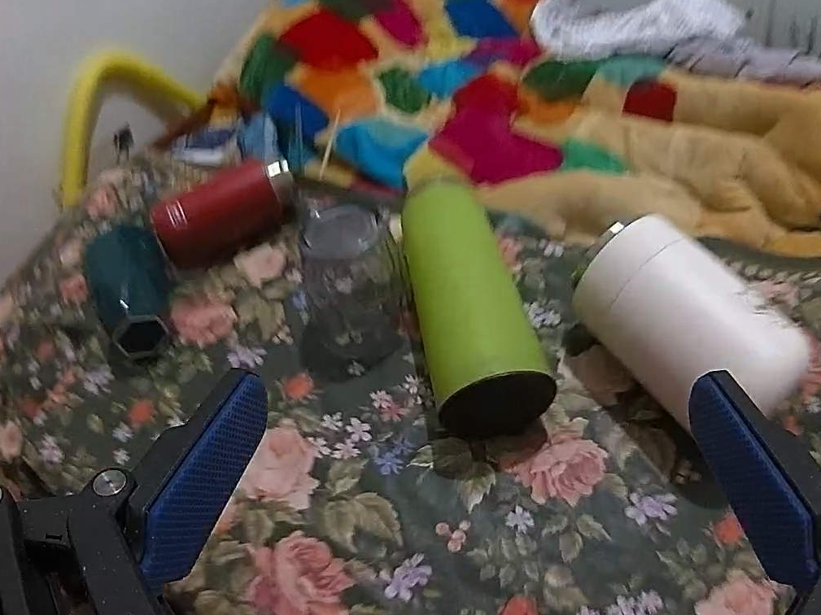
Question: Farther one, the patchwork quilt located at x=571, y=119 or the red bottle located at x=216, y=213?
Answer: the patchwork quilt

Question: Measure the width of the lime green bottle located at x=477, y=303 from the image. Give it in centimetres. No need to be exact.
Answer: about 6 centimetres

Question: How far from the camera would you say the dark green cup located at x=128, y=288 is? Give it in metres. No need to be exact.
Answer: about 0.30 metres

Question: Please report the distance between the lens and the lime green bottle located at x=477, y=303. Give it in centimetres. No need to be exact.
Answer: about 28 centimetres

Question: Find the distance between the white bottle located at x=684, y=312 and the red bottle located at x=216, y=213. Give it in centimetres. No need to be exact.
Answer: about 35 centimetres

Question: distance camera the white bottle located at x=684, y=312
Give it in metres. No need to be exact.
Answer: about 0.25 metres

